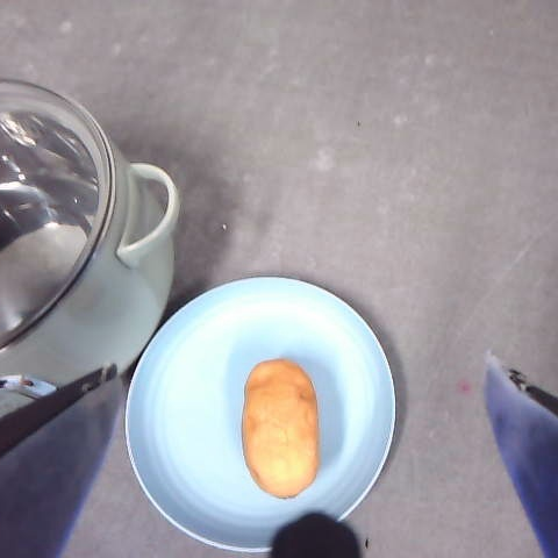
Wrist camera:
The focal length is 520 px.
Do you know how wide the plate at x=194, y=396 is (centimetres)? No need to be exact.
20
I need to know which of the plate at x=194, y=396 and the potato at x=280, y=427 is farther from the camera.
plate
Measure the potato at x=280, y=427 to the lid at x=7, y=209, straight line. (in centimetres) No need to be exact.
31
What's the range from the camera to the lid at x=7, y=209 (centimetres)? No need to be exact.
46
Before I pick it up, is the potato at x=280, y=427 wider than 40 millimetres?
Yes.
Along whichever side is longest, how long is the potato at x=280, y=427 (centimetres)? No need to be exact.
9
